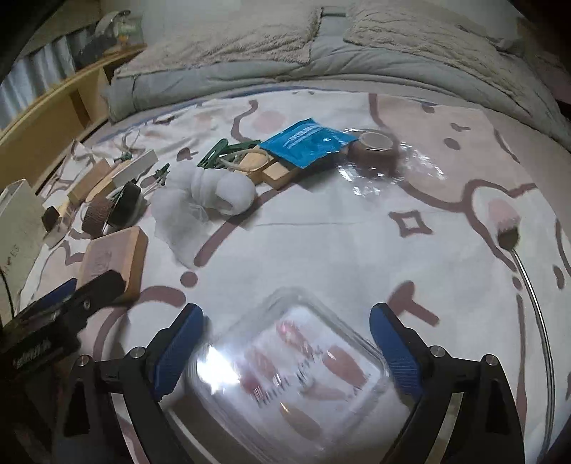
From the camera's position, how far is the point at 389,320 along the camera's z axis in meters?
0.086

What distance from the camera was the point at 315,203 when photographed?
15.3cm

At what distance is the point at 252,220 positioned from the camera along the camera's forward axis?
15.0cm

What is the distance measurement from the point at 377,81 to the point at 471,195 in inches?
19.28

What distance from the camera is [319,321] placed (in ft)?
0.343

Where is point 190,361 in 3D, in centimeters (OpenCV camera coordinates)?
(-5.1, 6.1, 9.7)

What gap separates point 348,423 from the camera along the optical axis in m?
0.072

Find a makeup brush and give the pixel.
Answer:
(509, 236)

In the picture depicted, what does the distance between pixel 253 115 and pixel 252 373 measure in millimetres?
277

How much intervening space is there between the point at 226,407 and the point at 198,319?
1.86 inches

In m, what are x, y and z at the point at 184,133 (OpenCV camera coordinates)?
(-0.146, -0.160, 0.260)

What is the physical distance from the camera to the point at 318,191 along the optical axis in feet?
0.526

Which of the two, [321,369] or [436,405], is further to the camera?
[321,369]

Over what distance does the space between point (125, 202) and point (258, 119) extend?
0.182 m

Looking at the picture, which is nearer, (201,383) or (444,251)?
(201,383)

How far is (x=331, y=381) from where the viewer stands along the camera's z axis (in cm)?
8.6

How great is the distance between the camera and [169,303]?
0.118m

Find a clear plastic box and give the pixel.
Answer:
(286,378)

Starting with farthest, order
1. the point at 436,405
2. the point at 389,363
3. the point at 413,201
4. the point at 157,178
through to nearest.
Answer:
the point at 157,178 → the point at 413,201 → the point at 389,363 → the point at 436,405
